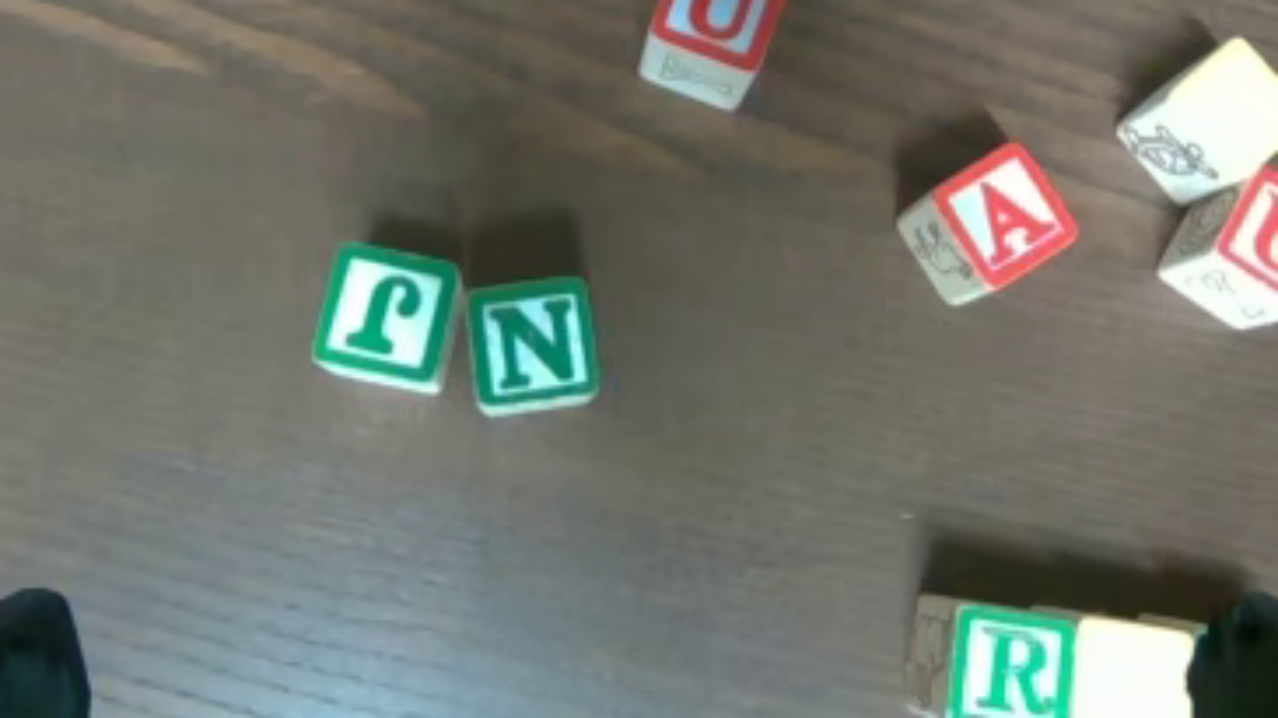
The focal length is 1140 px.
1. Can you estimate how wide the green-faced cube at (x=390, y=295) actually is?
I'd say 30mm.
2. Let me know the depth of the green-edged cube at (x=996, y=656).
It's about 269mm away.
